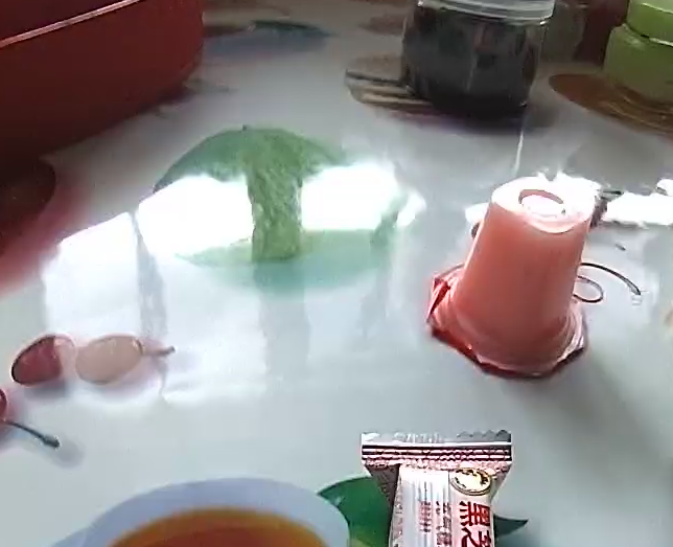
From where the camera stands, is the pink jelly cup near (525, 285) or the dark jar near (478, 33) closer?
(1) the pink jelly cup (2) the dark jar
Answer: (1)
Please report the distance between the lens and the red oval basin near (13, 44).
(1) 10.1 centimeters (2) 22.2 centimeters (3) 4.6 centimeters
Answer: (2)
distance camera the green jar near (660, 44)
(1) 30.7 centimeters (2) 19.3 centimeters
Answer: (1)
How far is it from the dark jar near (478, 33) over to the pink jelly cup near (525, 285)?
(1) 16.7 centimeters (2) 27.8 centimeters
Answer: (1)
